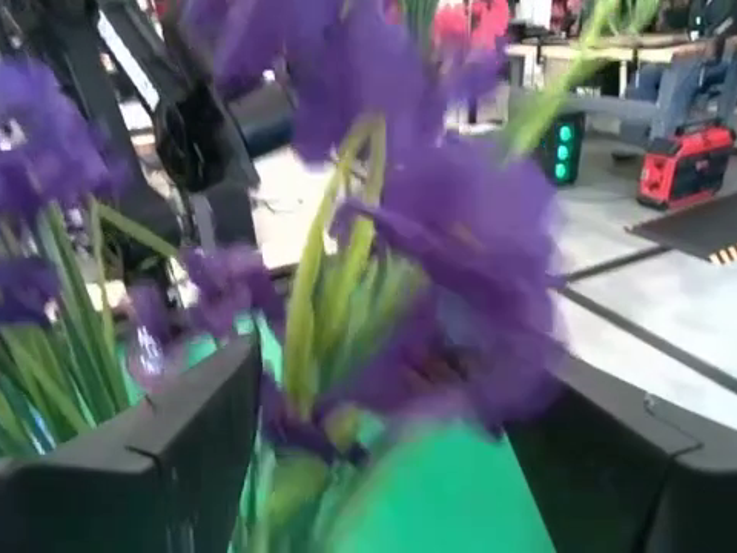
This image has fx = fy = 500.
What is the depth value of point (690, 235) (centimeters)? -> 259.5
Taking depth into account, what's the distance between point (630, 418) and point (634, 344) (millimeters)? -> 2017
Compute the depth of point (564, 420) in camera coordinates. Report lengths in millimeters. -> 81
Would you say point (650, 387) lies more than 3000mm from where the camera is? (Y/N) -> N
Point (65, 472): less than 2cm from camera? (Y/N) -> N
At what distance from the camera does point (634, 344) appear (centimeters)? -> 185.9
